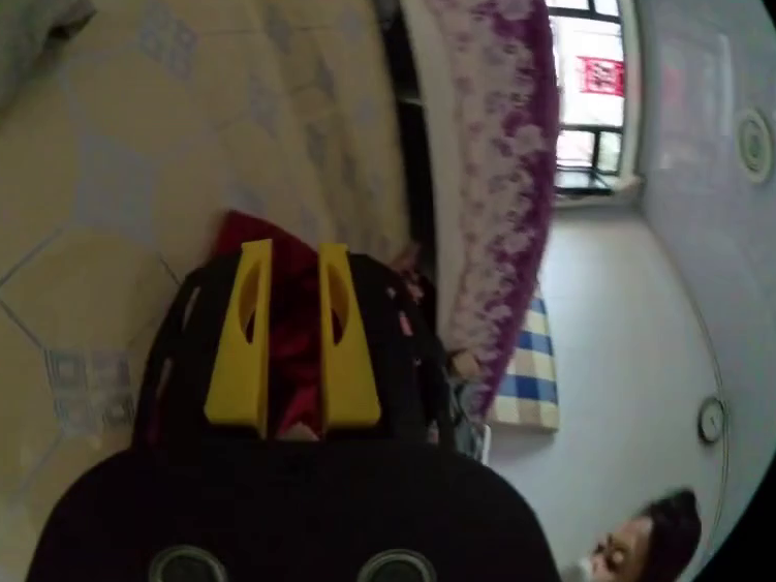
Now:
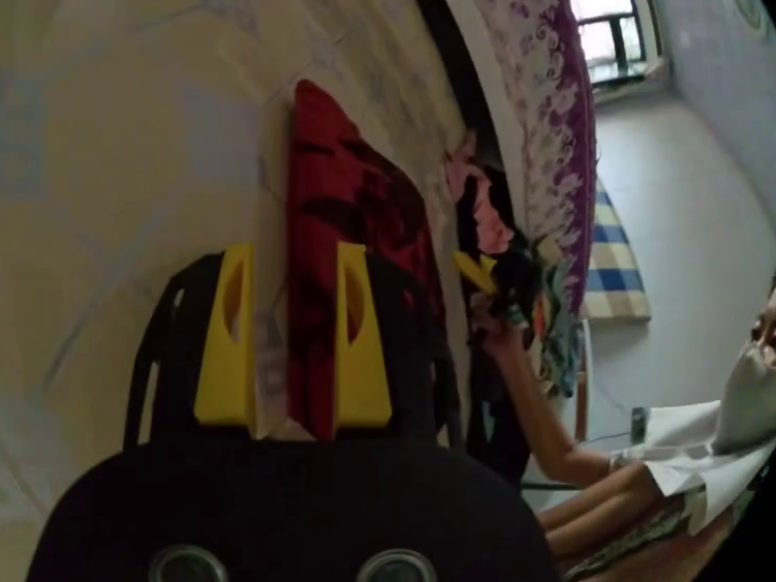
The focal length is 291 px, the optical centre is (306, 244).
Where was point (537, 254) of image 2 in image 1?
[452, 363]
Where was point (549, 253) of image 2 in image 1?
[464, 364]
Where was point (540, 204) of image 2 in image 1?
[466, 321]
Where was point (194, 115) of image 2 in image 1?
[58, 372]
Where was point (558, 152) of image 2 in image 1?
[495, 283]
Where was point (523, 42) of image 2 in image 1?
[492, 178]
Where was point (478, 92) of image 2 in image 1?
[432, 211]
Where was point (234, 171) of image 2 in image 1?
[97, 414]
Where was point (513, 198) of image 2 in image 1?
[439, 312]
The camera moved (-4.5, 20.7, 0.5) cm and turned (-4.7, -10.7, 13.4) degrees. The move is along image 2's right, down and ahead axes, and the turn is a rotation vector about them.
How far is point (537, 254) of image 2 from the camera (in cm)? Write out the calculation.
Match in image 1: (452, 363)
Lens distortion: too large to triangulate
Estimated depth ≈ 101.7 cm
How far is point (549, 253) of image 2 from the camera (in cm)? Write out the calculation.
Match in image 1: (464, 364)
Lens distortion: too large to triangulate
Estimated depth ≈ 100.4 cm
